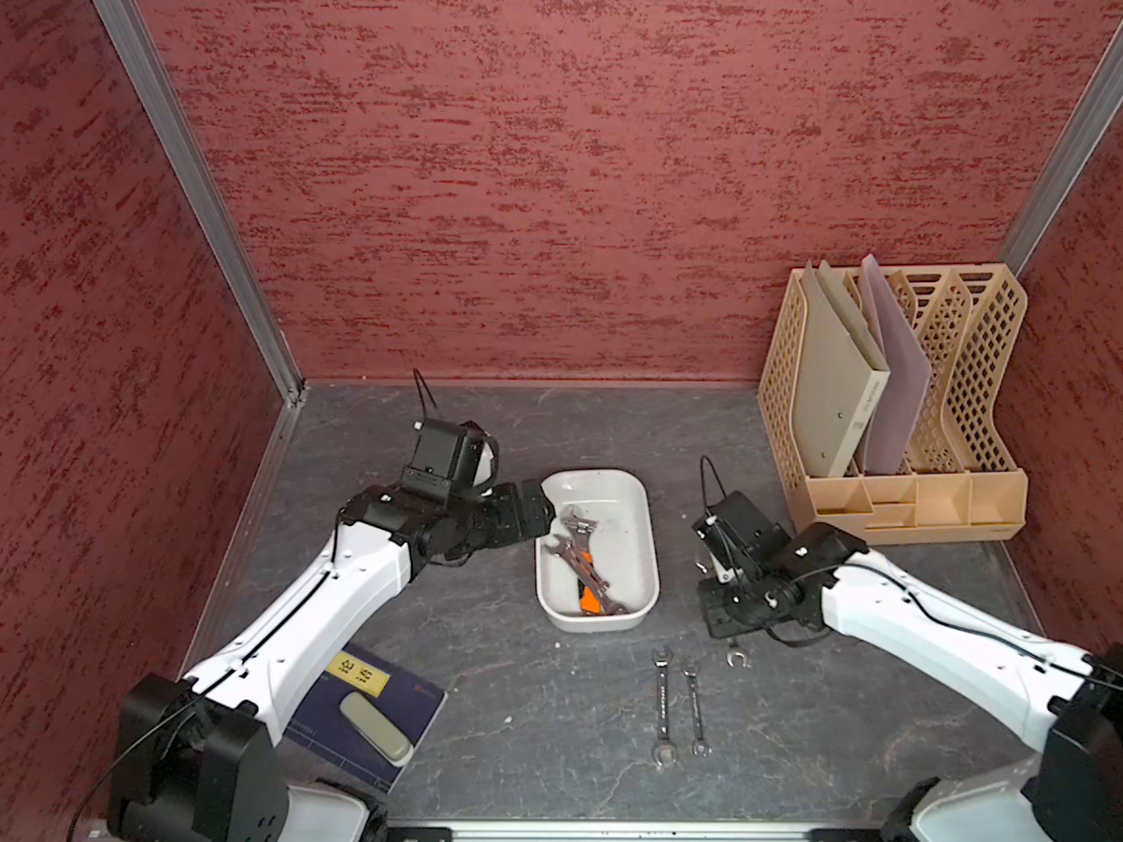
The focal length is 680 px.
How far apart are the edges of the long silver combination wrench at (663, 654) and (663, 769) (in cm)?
14.1
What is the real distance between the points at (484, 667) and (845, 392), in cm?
59.4
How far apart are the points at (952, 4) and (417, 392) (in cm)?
93.8
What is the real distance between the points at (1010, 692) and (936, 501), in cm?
64.7
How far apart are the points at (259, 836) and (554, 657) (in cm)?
49.7
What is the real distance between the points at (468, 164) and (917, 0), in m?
0.58
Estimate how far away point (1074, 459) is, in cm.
92.8
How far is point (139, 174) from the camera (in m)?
0.85
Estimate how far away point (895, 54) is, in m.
0.83
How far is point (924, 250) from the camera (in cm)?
105.4
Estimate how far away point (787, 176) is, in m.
0.95
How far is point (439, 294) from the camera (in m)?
1.11
